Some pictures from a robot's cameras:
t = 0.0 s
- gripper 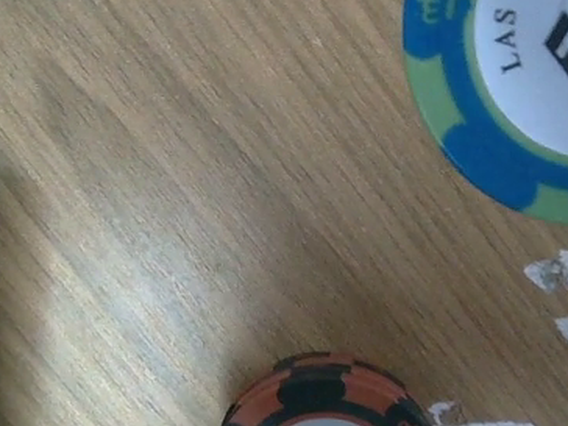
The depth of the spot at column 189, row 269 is 11.2 centimetres.
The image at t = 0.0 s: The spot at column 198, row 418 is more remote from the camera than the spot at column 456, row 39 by 5.4 centimetres.
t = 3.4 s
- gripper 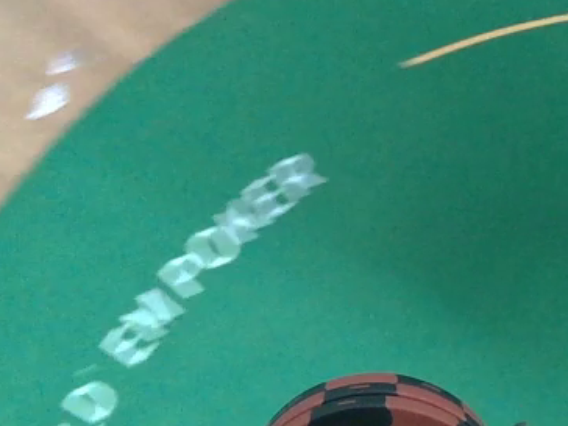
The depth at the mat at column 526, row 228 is 15.8 centimetres.
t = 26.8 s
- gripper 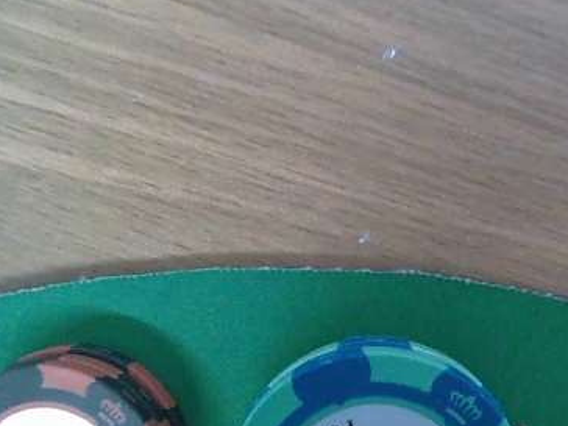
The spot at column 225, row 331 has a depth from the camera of 10.6 centimetres.
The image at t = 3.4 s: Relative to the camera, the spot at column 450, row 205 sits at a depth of 16.0 centimetres.
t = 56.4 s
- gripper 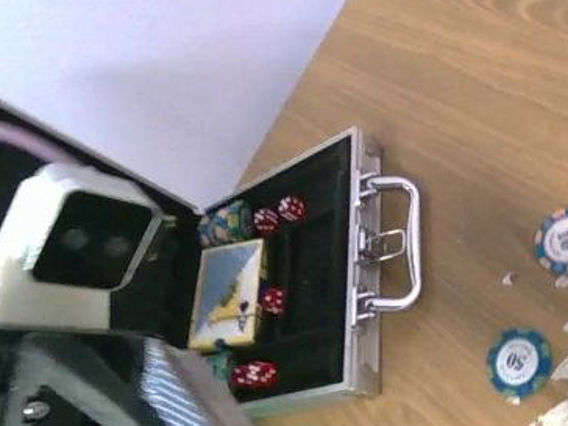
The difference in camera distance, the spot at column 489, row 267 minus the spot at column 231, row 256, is -17.3 centimetres.
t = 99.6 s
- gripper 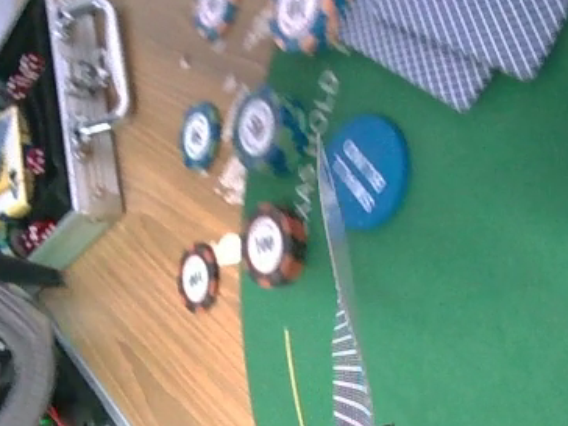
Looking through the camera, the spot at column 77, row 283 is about 50.0 centimetres away.
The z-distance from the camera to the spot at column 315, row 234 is 28.3 centimetres.
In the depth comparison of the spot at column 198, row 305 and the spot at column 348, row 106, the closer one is the spot at column 348, row 106.
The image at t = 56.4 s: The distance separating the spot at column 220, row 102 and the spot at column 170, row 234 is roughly 15.6 centimetres.
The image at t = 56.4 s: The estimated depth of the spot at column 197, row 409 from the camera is 18.8 centimetres.
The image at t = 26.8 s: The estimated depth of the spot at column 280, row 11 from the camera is 10.5 centimetres.
